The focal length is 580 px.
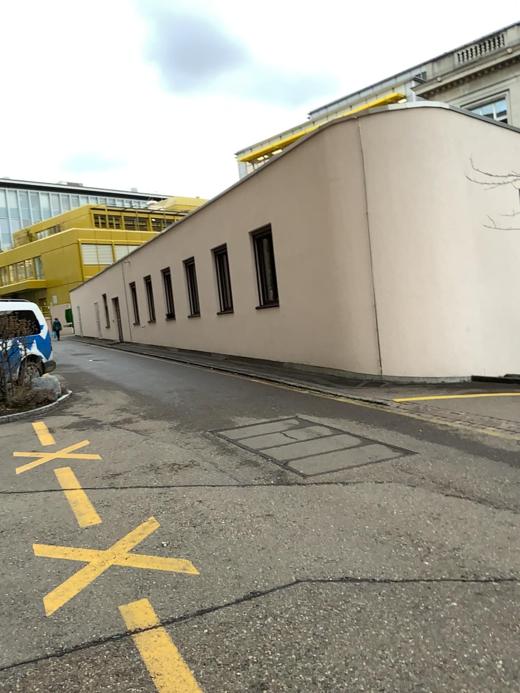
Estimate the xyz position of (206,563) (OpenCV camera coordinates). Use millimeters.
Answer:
(-297, 1257, 3223)

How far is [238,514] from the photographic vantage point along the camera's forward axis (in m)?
3.93

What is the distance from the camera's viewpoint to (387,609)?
8.66 ft

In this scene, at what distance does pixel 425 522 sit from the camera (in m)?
3.59

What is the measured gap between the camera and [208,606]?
2.75 metres

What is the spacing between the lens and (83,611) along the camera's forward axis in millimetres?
2762

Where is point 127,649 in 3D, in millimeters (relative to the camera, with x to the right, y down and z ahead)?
(-567, 1341, 2480)

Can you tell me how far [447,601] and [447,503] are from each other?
1262 mm

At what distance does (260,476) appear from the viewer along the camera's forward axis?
15.6 ft

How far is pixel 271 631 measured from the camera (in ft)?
8.27

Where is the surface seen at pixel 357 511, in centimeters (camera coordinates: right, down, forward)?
(66, 116, 385)

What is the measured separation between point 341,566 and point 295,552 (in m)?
0.31

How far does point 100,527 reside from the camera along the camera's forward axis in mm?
3797

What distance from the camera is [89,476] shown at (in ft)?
16.2
